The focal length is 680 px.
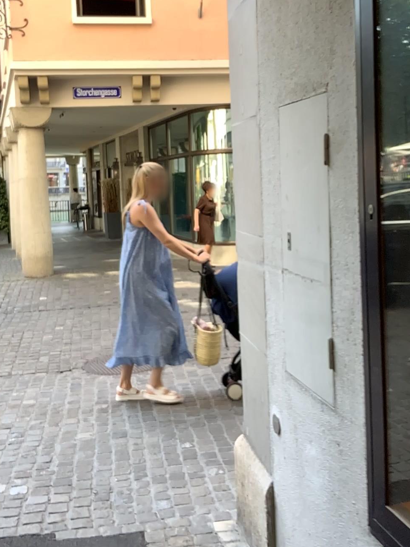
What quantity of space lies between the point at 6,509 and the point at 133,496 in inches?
23.8

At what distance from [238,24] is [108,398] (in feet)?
10.4

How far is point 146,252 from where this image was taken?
4.71m

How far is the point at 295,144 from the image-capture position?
6.94ft

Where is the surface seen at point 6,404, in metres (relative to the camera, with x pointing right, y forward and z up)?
(-1.40, 4.87, -0.92)

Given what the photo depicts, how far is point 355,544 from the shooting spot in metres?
1.90

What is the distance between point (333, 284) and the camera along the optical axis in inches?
75.0

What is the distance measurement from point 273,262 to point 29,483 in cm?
201

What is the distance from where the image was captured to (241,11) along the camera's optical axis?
8.32 ft

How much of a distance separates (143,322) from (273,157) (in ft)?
8.76

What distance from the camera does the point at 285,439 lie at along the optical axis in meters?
2.41

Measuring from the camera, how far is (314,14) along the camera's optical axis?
1869mm

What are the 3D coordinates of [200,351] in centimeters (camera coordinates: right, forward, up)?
(-3, 497, -55)

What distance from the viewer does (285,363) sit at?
2.35 meters

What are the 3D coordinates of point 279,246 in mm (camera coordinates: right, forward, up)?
(255, 2335, 94)

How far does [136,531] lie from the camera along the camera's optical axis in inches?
120

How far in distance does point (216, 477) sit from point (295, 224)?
191cm
